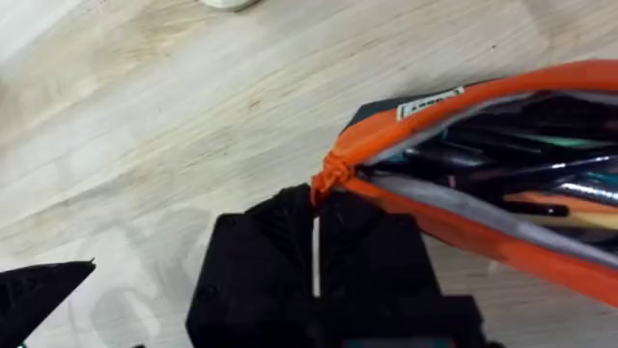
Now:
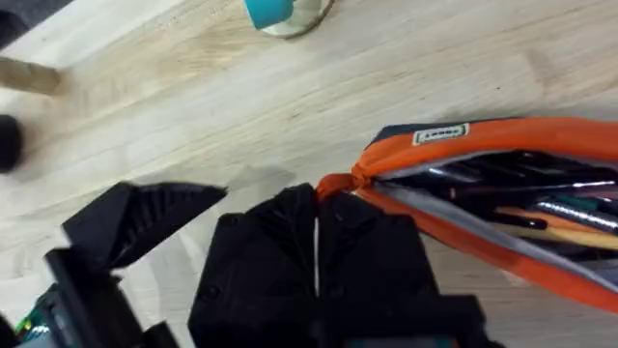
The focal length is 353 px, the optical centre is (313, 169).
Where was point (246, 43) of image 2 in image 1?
[190, 22]
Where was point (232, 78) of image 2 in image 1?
[178, 66]
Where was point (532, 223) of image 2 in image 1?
[551, 210]
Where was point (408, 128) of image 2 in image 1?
[390, 102]
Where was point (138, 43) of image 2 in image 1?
[67, 34]
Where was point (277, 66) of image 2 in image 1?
[229, 45]
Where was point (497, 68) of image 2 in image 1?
[491, 22]
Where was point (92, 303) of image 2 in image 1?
out of view
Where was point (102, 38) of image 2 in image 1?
[26, 32]
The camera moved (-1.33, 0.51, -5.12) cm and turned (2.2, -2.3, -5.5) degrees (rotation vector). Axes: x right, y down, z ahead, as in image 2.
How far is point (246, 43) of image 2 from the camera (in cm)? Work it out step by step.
In image 1: (190, 22)
Lens distortion: small
Without the rotation = (190, 22) rotated by (-2.2, 2.3, 5.5) degrees = (221, 29)
Shift in x = 221 − 246 = -25 px
Pixels from centre = 221 − 313 = -92 px
Depth = (focal length × move right − pixels from centre × move ahead) ÷ shift = (353 × (-1.33) − (-92) × (-5.12)) ÷ (-25) = (-469.49 − 471.04) ÷ (-25) = -940.53 ÷ (-25) = 37.6 cm
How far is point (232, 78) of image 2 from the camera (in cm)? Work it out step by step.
In image 1: (178, 66)
Lens distortion: small
Without the rotation = (178, 66) rotated by (-2.2, 2.3, 5.5) degrees = (205, 70)
Shift in x = 205 − 232 = -27 px
Pixels from centre = 205 − 313 = -108 px
Depth = (focal length × move right − pixels from centre × move ahead) ÷ shift = (353 × (-1.33) − (-108) × (-5.12)) ÷ (-27) = (-469.49 − 552.96) ÷ (-27) = -1022.45 ÷ (-27) = 37.9 cm
